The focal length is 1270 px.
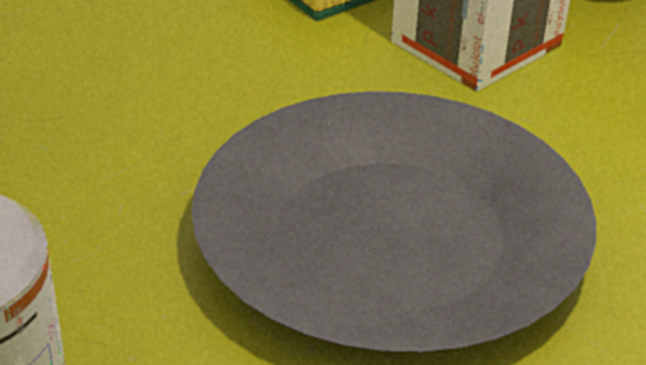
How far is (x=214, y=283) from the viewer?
0.597m

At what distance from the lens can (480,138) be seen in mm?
667

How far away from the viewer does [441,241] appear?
2.031 feet

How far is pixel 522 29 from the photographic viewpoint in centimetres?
72.7

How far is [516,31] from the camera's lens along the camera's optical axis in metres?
0.724

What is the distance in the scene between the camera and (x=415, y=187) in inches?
25.65

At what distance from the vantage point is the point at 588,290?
60.1 centimetres

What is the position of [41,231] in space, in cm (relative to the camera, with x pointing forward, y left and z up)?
(46.0, 10.3, -1.8)

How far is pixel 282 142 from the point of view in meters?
0.661
